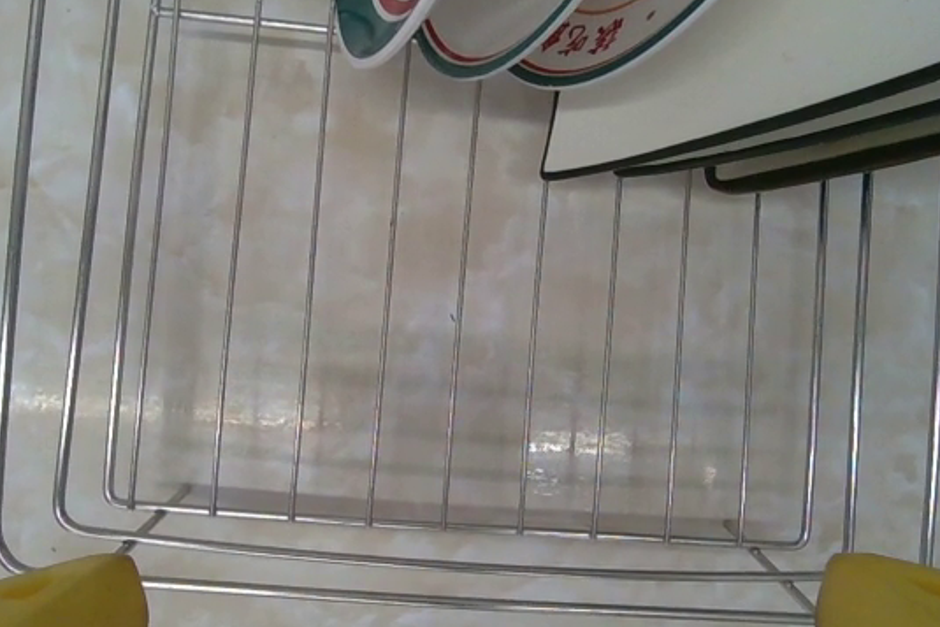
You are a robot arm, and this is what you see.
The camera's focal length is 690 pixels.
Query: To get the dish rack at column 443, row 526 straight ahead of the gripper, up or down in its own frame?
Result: Move the gripper down.
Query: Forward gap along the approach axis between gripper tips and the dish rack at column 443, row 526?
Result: 0.159 metres.
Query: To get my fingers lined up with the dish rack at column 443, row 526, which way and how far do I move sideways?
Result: Probably 0.015 metres left.
